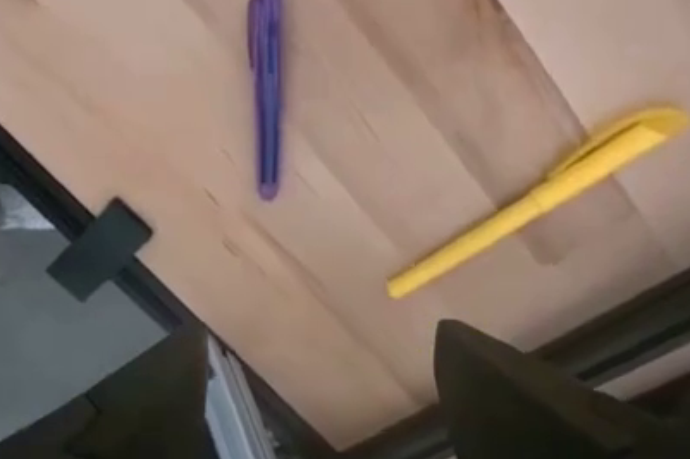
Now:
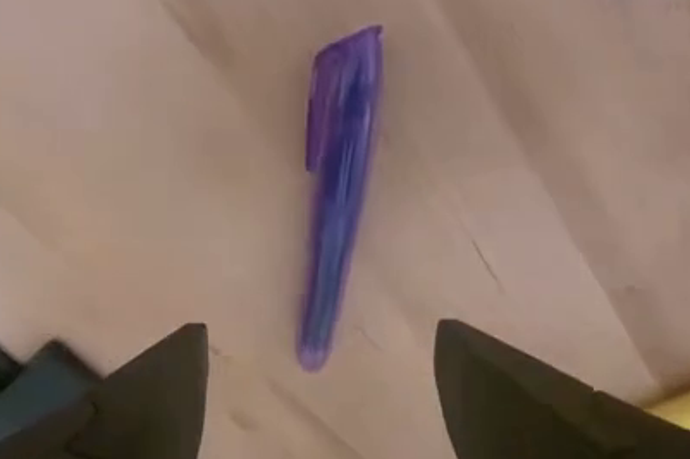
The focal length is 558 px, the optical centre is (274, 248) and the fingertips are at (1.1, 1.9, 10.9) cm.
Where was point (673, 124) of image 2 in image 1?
[455, 25]
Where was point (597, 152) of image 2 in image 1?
[417, 46]
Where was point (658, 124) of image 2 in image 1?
[447, 26]
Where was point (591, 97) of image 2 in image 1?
[406, 13]
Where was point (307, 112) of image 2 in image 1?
[247, 34]
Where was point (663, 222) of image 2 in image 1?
[466, 87]
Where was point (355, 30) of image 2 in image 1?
out of view
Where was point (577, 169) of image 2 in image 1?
[408, 58]
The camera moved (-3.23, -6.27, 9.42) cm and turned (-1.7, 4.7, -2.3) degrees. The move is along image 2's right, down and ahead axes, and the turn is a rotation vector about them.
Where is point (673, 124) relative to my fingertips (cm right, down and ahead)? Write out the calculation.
Same point in image 1: (455, 25)
Lens distortion: small
Corrected for the turn = (455, 25) rotated by (1.7, -4.7, 2.3) degrees = (416, 18)
Parallax in x = 416 - 673 = -257 px
Pixels from centre = 416 - 274 = 142 px
Depth = (focal length × move right - pixels from centre × move ahead) / parallax = (558 × (-3.23) - 142 × 9.42) / (-257) = (-1802.34 - 1337.64) / (-257) = -3139.98 / (-257) = 12.2 cm
Right of the camera = (x - centre x) × depth / focal length = (673 - 274) × 12.2 / 558 = 8.7 cm
Down from the camera = (y - centre y) × depth / focal length = (124 - 248) × 12.2 / 558 = -2.7 cm
Offset = (right, down, depth) - fingertips = (8.7, -2.7, 12.2) - (1.1, 1.9, 10.9) = (7.6, -4.6, 1.3) cm
Between the fingers? no
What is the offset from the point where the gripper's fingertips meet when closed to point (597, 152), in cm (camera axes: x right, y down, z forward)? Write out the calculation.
Same point in image 1: (417, 46)
Lens distortion: small
Corrected for the turn = (417, 46) rotated by (1.7, -4.7, 2.3) degrees = (379, 36)
Parallax in x = 379 - 597 = -218 px
Pixels from centre = 379 - 274 = 105 px
Depth = (focal length × move right - pixels from centre × move ahead) / parallax = (558 × (-3.23) - 105 × 9.42) / (-218) = (-1802.34 - 989.1) / (-218) = -2791.44 / (-218) = 12.8 cm
Right of the camera = (x - centre x) × depth / focal length = (597 - 274) × 12.8 / 558 = 7.4 cm
Down from the camera = (y - centre y) × depth / focal length = (152 - 248) × 12.8 / 558 = -2.2 cm
Offset = (right, down, depth) - fingertips = (7.4, -2.2, 12.8) - (1.1, 1.9, 10.9) = (6.3, -4.1, 1.9) cm
Between the fingers? no
